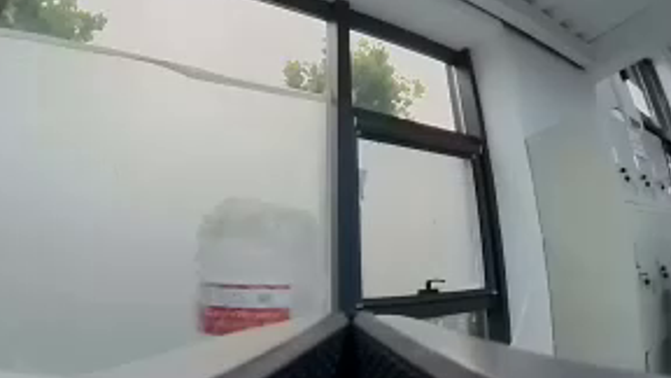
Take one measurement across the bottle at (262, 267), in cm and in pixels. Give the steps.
Physical span ~ 25.4 cm
Endpoints: (196, 267), (322, 267)
Apparent span = 322 - 196 = 126 px
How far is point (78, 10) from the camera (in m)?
1.233
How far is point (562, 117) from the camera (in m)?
2.028
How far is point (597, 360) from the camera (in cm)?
114.9
